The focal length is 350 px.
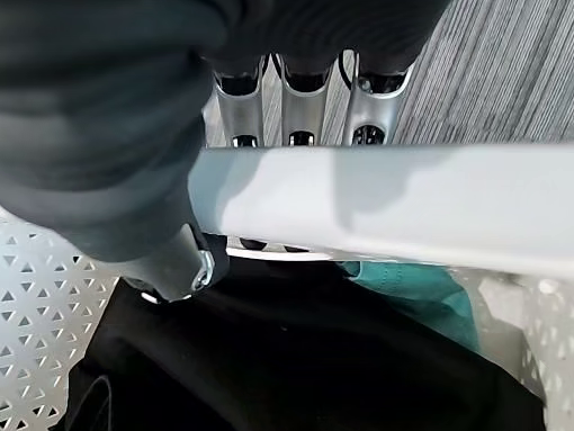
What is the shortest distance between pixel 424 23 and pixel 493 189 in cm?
3.5

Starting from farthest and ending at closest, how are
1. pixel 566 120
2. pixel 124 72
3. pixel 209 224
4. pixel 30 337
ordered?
pixel 566 120 → pixel 30 337 → pixel 209 224 → pixel 124 72

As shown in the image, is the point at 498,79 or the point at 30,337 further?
the point at 498,79

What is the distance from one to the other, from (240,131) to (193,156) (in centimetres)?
8.2

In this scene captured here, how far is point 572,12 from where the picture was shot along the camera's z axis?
0.59 metres

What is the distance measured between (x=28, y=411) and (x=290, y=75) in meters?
0.25

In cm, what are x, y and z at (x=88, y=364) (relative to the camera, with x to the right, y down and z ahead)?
(-10.8, 8.1, 18.4)

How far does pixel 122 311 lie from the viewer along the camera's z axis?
194mm

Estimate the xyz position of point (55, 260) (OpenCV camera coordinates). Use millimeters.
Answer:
(-147, 29, 218)

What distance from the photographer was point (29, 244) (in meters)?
0.21

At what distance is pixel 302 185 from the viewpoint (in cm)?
8.6

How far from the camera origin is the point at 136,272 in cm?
8.9

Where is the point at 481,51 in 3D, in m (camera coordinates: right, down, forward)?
(0.340, -0.287, 0.665)

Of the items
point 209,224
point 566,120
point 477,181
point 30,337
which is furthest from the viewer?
point 566,120

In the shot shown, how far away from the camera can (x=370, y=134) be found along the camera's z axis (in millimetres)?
132

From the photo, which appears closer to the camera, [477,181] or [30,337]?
[477,181]

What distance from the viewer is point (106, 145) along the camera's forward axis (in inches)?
2.02

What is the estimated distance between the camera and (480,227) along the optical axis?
0.07 metres

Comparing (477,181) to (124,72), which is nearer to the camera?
(124,72)

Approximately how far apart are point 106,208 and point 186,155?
0.058 ft

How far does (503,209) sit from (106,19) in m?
0.07

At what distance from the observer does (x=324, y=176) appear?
83 millimetres

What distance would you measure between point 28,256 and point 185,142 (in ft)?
0.68
